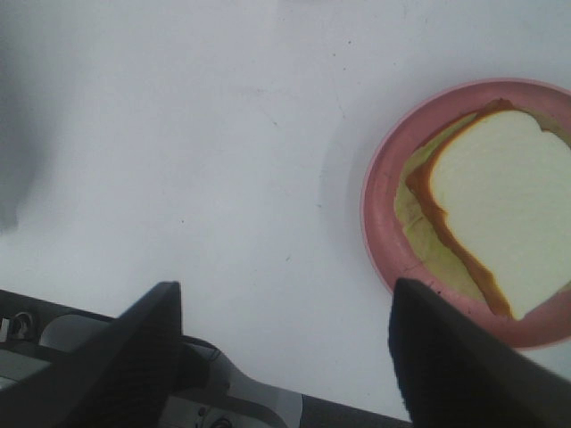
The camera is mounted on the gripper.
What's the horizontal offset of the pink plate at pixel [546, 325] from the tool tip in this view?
0.205 m right
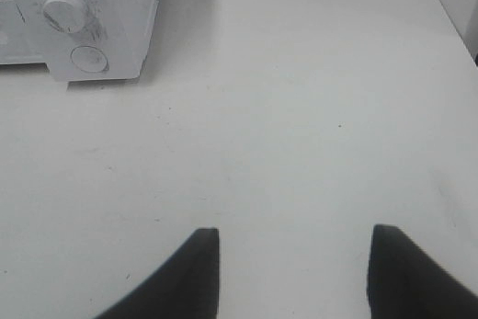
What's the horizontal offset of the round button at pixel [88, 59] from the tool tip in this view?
0.209 m left
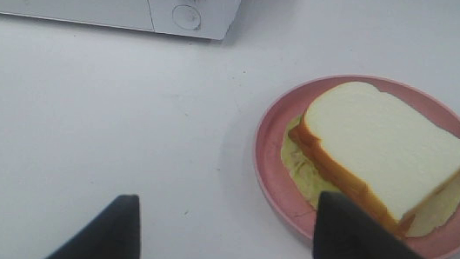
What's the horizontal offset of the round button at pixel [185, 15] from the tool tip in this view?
0.041 m left
